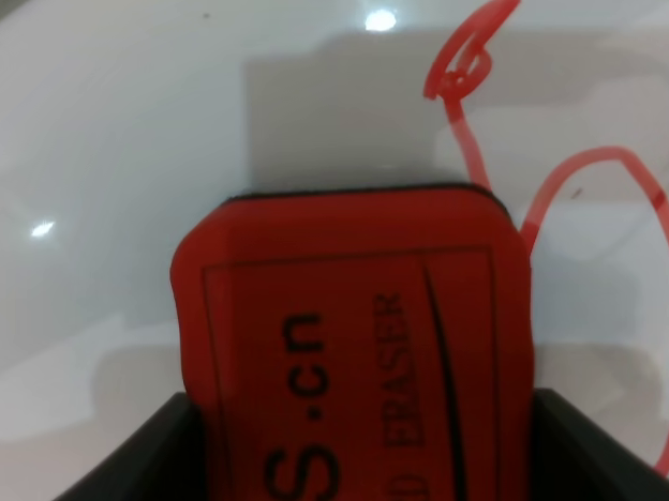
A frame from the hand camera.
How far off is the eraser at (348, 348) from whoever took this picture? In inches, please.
3.9 inches
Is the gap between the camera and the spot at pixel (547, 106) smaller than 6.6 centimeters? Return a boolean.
false
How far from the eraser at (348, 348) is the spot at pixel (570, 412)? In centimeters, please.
3.4 centimeters
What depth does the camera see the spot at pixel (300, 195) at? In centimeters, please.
10.7 centimeters
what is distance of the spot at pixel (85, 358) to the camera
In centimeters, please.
12.3 centimeters
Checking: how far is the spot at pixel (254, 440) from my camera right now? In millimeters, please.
102 millimeters
